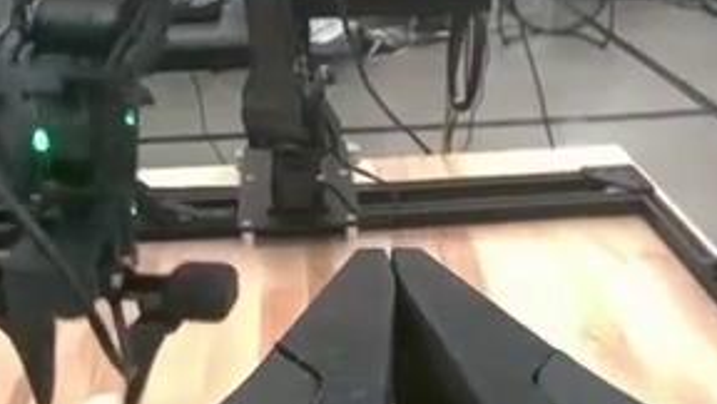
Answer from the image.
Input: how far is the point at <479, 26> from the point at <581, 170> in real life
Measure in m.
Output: 0.75 metres
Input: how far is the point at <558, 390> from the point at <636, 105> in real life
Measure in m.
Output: 3.68 metres
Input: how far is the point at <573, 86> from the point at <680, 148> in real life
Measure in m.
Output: 0.74 metres
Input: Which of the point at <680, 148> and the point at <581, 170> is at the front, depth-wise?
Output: The point at <581, 170>
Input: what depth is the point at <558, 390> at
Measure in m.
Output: 0.07 metres
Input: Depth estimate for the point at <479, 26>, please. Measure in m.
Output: 1.61 metres
